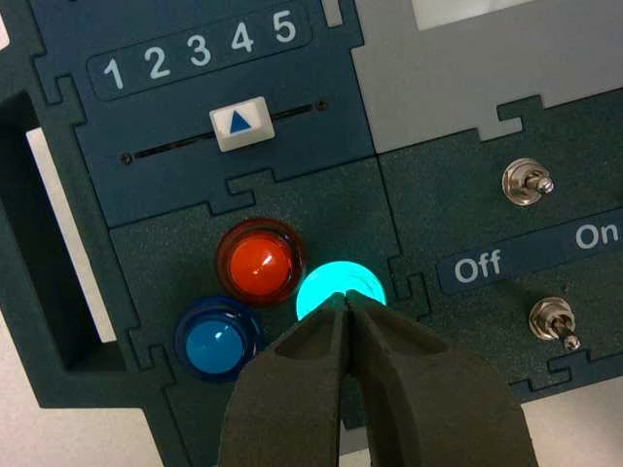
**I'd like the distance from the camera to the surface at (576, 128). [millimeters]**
149 millimeters

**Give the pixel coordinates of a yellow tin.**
This image doesn't seem to have a yellow tin in it.

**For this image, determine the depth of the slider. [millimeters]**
141 millimeters

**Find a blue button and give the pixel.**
(218, 341)

